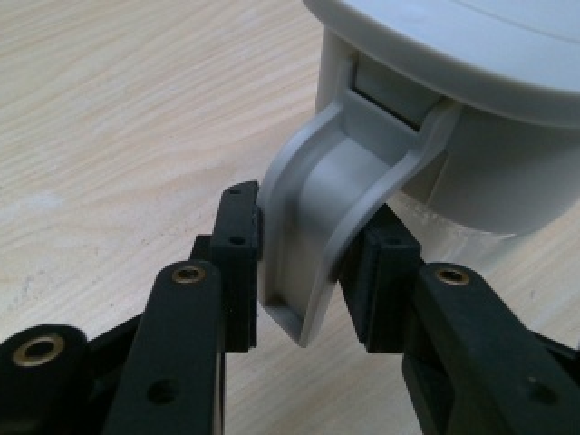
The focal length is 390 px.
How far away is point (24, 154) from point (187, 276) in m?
0.173

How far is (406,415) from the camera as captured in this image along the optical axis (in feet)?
0.443

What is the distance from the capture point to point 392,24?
0.184ft

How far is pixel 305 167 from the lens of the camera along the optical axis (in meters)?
0.080

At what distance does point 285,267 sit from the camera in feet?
0.326

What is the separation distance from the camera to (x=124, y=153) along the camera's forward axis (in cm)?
19.7

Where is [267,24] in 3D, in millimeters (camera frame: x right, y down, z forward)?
(-15, -124, 252)

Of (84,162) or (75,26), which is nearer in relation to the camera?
(84,162)

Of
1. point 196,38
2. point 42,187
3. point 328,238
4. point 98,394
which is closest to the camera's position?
point 98,394

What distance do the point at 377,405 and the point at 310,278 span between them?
71 mm

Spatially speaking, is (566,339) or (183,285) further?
(566,339)

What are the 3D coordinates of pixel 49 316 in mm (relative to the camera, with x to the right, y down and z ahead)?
(-96, 40, 152)

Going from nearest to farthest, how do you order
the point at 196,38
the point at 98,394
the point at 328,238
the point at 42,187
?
the point at 98,394, the point at 328,238, the point at 42,187, the point at 196,38

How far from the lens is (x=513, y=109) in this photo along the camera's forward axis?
5.4 cm

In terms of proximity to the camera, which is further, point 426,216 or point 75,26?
point 75,26

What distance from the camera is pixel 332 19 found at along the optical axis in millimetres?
62

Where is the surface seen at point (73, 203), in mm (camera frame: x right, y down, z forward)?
(-102, -6, 180)

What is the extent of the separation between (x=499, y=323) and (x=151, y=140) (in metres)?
0.182

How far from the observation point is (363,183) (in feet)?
0.253

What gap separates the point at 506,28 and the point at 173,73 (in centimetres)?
20.8

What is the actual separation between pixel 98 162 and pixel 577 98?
0.195 m

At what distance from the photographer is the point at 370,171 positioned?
0.254ft

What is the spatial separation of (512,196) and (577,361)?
0.099ft
